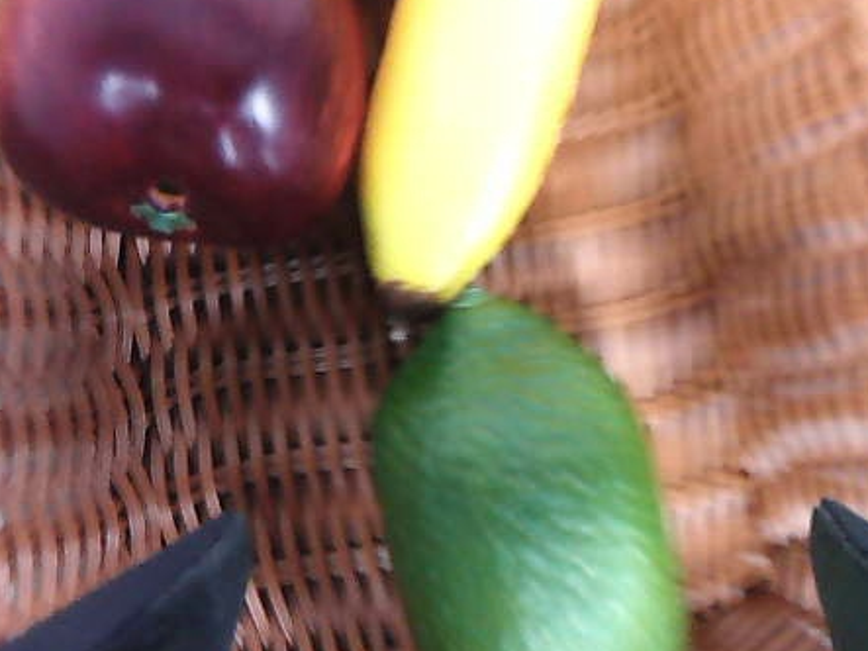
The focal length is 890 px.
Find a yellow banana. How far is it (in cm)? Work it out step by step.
Location: (482, 61)
Edge pixels: (388, 37), (576, 85)
Apparent span = √((576 − 388)² + (85 − 37)²) = 194 px
Physical span ≈ 3.9 cm
Depth = focal length × physical span ÷ apparent span = 890 × 3.9 ÷ 194 = 17.9 cm
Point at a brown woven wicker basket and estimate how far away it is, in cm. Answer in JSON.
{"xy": [774, 240], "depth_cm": 19.2}
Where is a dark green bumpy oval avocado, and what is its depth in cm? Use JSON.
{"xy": [531, 532], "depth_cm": 14.7}
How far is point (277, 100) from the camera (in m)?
0.15
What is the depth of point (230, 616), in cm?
11.5
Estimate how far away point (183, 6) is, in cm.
14.8
